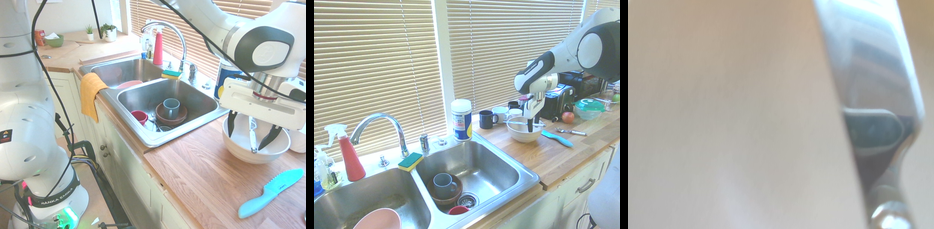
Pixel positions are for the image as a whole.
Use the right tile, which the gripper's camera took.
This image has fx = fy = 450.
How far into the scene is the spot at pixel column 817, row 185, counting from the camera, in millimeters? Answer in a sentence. The camera is separated from the spot at pixel column 817, row 185 by 200 mm.
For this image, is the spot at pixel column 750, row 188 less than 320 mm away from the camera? yes
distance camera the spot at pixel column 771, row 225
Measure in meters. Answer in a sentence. Relative to the camera, the spot at pixel column 771, row 225 sits at a depth of 0.193 m.
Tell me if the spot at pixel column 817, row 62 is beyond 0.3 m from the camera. no
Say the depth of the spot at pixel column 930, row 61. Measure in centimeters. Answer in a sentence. Along the camera's viewing axis, the spot at pixel column 930, row 61 is 20.1 cm out.
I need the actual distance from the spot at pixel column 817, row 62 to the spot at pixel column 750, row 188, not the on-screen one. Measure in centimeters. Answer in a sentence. The real-world distance between the spot at pixel column 817, row 62 and the spot at pixel column 750, row 188 is approximately 6.0 cm.
